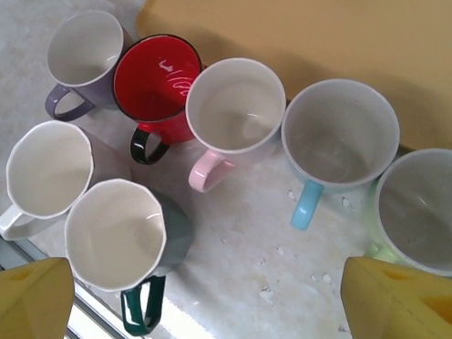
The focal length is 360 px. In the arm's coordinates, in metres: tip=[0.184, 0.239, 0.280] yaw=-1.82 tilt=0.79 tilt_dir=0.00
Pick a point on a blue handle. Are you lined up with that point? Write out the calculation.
Blue handle: at (307, 205)
Where the gripper would land if lowered straight down: (273, 259)
Gap right in the picture ≈ 0.033 m
Gap up in the picture ≈ 0.038 m
Picture right, in the arm's axes = (cos(yaw), sin(yaw)) = (cos(-1.82), sin(-1.82)) = (-0.247, -0.969)
Picture up, in the arm's axes = (-sin(yaw), cos(yaw)) = (0.969, -0.247)
Move = gap right × picture right + gap up × picture up = 0.033 × (-0.247, -0.969) + 0.038 × (0.969, -0.247) = (0.029, -0.041) m
New position = tip + move = (0.184, 0.239) + (0.029, -0.041) = (0.213, 0.198) m
Length of the move = √(0.029² + (-0.041)²) = 0.050 m
Lined up (within 0.02 m)? 0.050 ≥ 0.02, so no
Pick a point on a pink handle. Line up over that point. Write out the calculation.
Pink handle: at (207, 171)
Where the gripper would land if lowered straight down: (273, 259)
Gap right in the picture ≈ -0.043 m
Gap up in the picture ≈ 0.068 m
Picture right, in the arm's axes = (cos(yaw), sin(yaw)) = (cos(-1.82), sin(-1.82)) = (-0.247, -0.969)
Picture up, in the arm's axes = (-sin(yaw), cos(yaw)) = (0.969, -0.247)
Move = gap right × picture right + gap up × picture up = -0.043 × (-0.247, -0.969) + 0.068 × (0.969, -0.247) = (0.077, 0.025) m
New position = tip + move = (0.184, 0.239) + (0.077, 0.025) = (0.261, 0.264) m
Length of the move = √(0.077² + 0.025²) = 0.081 m
Lined up before the move (within 0.02 m)? 0.081 ≥ 0.02, so no
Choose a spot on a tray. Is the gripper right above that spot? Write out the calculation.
Tray: at (278, 8)
Where the gripper would land if lowered straight down: (273, 259)
Gap right in the picture ≈ 0.023 m
Gap up in the picture ≈ 0.275 m
Picture right, in the arm's axes = (cos(yaw), sin(yaw)) = (cos(-1.82), sin(-1.82)) = (-0.247, -0.969)
Picture up, in the arm's axes = (-sin(yaw), cos(yaw)) = (0.969, -0.247)
Move = gap right × picture right + gap up × picture up = 0.023 × (-0.247, -0.969) + 0.275 × (0.969, -0.247) = (0.261, -0.090) m
New position = tip + move = (0.184, 0.239) + (0.261, -0.090) = (0.445, 0.149) m
Length of the move = √(0.261² + (-0.090)²) = 0.276 m
Lined up (within 0.02 m)? 0.276 ≥ 0.02, so no
